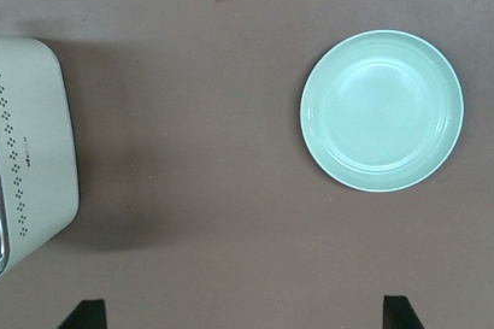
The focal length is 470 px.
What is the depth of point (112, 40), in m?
0.58
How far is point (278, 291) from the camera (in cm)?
63.1
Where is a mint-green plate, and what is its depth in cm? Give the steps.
Location: (382, 103)
Endpoints: (300, 110), (463, 110)
Span in the image = 463 - 300 = 163 px
Real span ~ 20.0 cm
Depth = focal length * real span / span in the image = 470 * 20.0 / 163 = 57.7 cm
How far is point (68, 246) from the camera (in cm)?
62.6
